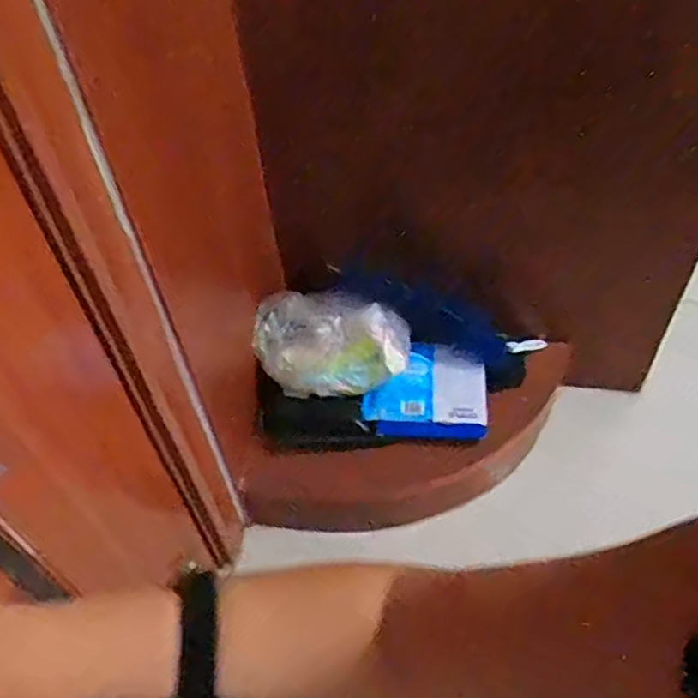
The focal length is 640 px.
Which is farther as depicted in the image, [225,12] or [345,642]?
[225,12]

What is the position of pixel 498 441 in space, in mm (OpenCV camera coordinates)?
(229, 141, 996)

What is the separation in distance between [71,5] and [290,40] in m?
0.249

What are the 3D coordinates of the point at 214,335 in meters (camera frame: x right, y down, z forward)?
(-0.184, -0.018, 0.876)

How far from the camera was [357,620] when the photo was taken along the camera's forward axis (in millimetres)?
363

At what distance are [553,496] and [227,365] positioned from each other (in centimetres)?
54.4

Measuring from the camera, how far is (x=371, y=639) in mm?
362

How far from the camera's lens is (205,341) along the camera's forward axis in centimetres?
88.1

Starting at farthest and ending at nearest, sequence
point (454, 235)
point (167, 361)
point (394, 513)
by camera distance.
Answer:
1. point (394, 513)
2. point (454, 235)
3. point (167, 361)

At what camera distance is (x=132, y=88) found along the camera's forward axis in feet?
2.497

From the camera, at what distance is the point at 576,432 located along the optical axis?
1.022m

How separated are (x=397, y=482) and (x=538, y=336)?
311 millimetres

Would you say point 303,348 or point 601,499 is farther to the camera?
point 601,499

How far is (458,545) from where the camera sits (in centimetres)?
97.2

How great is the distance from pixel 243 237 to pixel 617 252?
1.580 ft

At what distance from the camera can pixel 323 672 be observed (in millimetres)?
360

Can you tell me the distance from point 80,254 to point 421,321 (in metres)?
0.578

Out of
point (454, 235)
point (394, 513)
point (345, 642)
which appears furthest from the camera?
point (394, 513)

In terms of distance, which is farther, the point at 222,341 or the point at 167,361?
the point at 222,341

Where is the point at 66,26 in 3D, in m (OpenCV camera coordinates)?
(-0.319, -0.364, 0.716)

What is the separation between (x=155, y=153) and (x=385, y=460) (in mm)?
528

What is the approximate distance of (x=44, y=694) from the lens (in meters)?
0.331

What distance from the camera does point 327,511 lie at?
96.3cm
